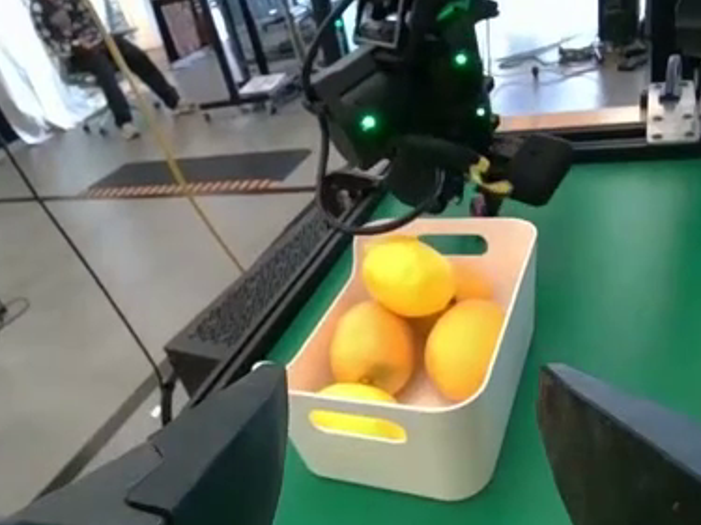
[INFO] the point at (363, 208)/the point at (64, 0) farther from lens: point at (64, 0)
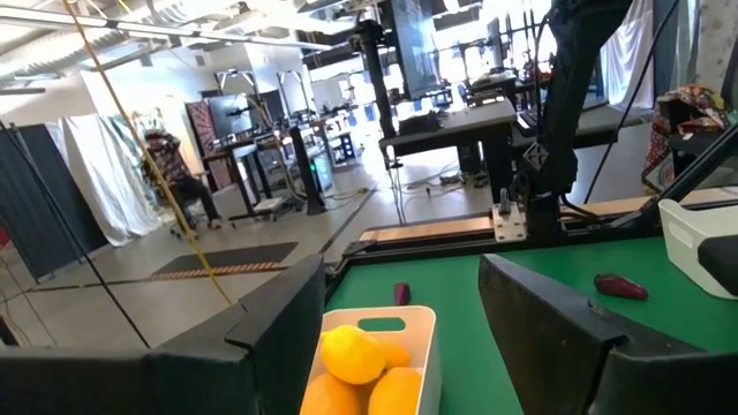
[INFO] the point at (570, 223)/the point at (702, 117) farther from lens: point at (702, 117)
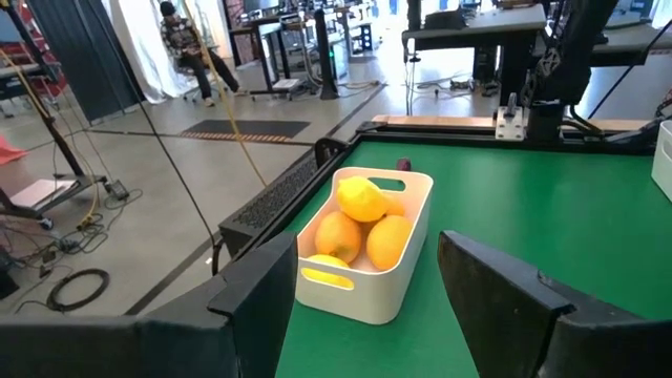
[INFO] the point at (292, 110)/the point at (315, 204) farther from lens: point at (292, 110)
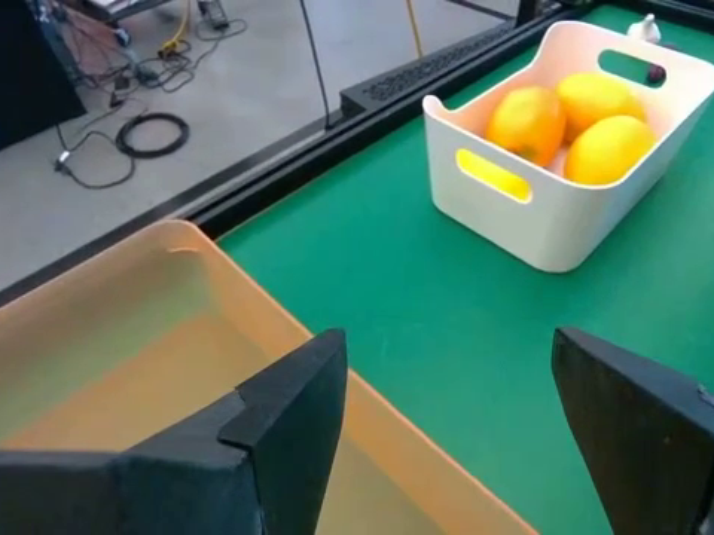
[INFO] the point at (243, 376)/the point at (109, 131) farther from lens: point at (109, 131)
